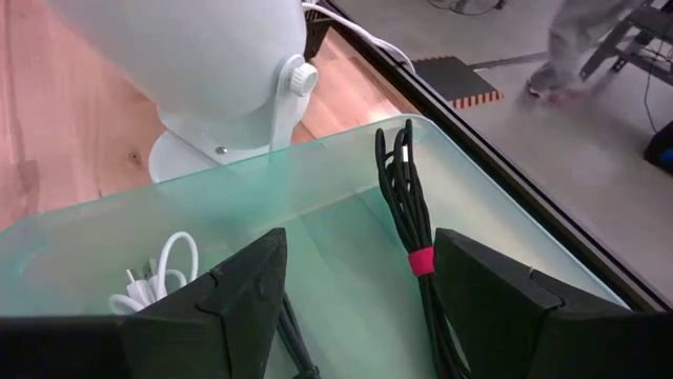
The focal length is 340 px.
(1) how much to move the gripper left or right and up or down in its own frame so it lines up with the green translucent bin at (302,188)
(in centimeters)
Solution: It's 3.4 cm to the left and 3.3 cm down in the gripper's frame.
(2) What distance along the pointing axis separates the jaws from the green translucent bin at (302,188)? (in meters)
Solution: 0.135 m more.
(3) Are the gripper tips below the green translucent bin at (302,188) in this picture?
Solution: Yes.
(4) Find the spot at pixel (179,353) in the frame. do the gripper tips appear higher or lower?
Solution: The gripper tips are higher in the frame.
